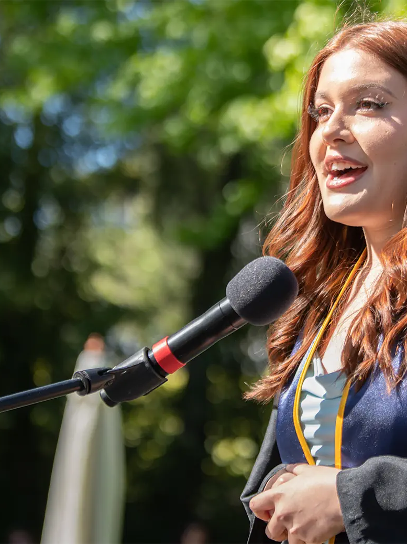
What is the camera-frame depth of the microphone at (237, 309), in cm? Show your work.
Edge pixels: (109, 406), (288, 268)
Physical size across the line of sight ~ 22.2 cm
Apparent size = sqrt((288 - 109)**2 + (406 - 268)**2) = 226 px
Focal length ~ 3030 px
Depth = focal length * physical size / apparent size = 3030 * 22.2 / 226 = 297.6 cm
